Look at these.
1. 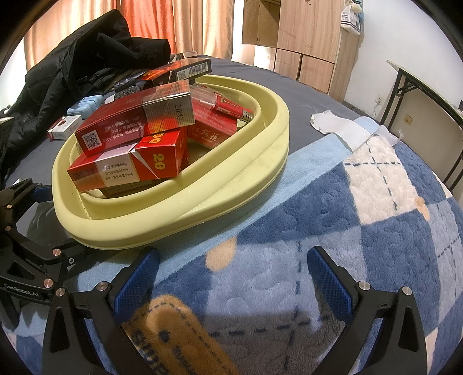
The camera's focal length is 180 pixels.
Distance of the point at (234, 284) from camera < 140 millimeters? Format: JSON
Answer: {"estimate": true}
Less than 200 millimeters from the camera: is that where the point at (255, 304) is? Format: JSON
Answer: {"estimate": true}
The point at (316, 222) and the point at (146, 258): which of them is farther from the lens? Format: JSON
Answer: {"estimate": "point at (316, 222)"}
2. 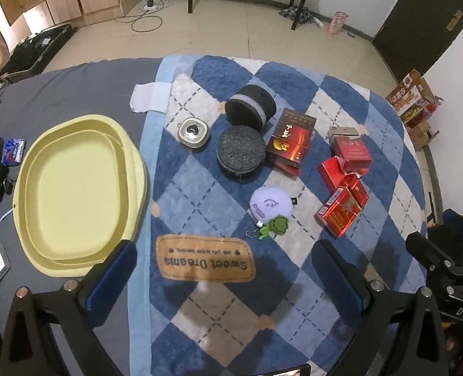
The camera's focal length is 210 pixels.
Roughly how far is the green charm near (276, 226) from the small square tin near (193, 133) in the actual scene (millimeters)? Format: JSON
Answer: {"estimate_mm": 177}
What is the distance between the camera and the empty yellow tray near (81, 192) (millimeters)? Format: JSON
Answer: {"estimate_mm": 273}
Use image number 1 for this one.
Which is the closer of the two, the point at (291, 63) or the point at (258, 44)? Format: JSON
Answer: {"estimate": "point at (291, 63)"}
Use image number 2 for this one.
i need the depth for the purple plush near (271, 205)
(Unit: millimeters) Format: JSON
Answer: {"estimate_mm": 288}
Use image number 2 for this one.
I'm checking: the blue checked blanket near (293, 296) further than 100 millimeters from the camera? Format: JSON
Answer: {"estimate": true}
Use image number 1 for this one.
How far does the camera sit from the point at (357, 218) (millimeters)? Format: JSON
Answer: {"estimate_mm": 117}
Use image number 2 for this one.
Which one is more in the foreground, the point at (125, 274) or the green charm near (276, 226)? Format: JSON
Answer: {"estimate": "point at (125, 274)"}
